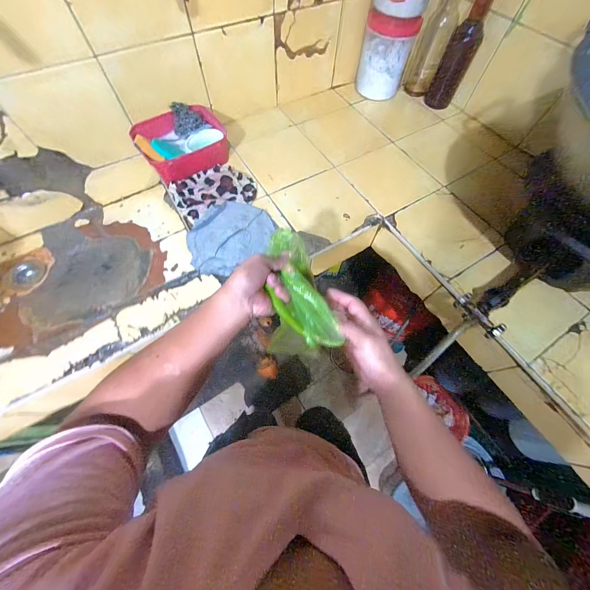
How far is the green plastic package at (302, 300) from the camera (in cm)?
36.0
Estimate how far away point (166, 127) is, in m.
0.59
